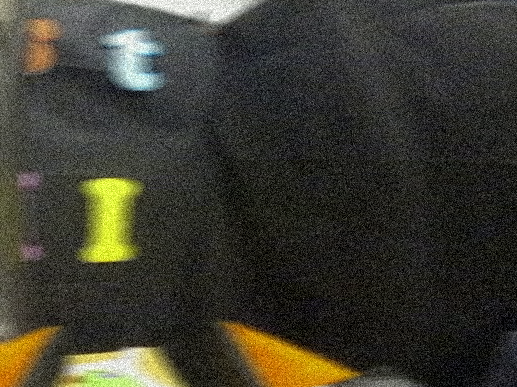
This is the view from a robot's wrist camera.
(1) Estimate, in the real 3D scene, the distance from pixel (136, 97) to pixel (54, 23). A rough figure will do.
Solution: roughly 42 cm
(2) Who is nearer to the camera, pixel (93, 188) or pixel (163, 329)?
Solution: Pixel (93, 188), it seems.
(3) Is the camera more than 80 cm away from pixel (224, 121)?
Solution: yes
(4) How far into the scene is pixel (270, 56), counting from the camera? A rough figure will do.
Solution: Roughly 89 cm.
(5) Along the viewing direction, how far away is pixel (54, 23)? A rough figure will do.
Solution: Depth: 69 cm.
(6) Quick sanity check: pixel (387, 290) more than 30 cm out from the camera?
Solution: yes
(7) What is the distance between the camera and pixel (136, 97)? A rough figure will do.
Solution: I'd estimate 92 cm.
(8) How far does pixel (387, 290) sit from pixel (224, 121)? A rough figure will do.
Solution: I'd say 78 cm.
